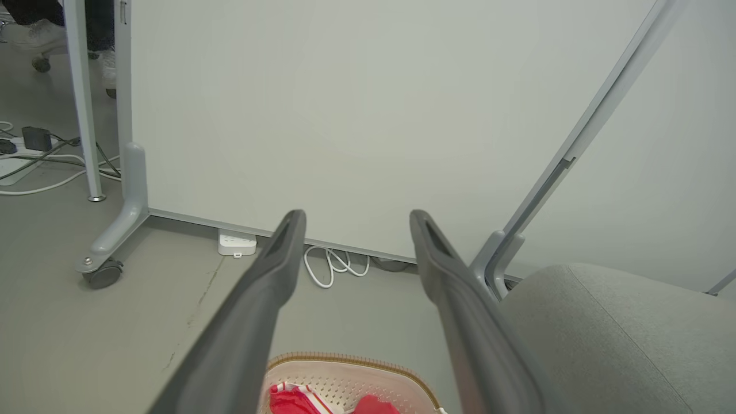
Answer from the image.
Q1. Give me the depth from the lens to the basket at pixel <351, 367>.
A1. 17.5 inches

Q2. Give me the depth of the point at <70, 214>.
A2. 26.8 inches

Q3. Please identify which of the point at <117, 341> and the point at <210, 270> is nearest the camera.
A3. the point at <117, 341>

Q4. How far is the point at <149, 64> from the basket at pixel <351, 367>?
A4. 25.9 inches

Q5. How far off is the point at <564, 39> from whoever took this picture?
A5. 22.3 inches

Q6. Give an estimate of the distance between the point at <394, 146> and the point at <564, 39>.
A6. 16.3 inches

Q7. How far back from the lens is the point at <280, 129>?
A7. 24.0 inches

